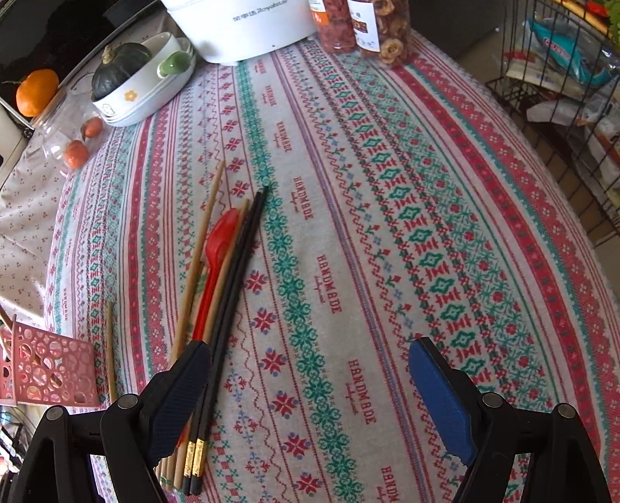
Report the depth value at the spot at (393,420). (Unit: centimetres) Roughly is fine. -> 14
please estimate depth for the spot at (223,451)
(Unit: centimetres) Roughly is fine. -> 16
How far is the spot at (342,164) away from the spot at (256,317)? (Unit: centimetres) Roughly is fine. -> 13
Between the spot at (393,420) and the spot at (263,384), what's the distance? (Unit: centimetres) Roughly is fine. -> 9
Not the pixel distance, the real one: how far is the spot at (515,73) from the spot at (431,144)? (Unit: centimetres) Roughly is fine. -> 27
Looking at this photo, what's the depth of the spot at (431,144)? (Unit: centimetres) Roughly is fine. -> 20
